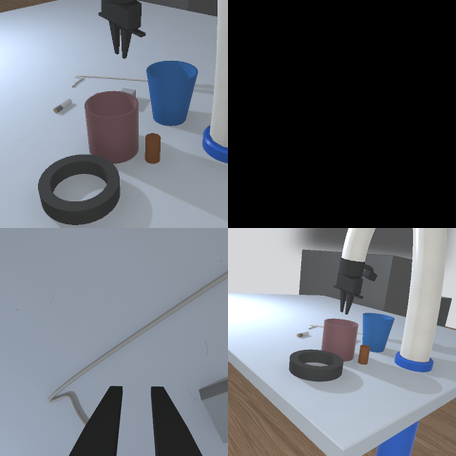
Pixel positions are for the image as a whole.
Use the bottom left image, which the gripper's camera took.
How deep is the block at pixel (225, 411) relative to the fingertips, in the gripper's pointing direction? 3.3 centimetres from the fingertips.
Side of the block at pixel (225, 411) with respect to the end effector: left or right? From what I can see, right.
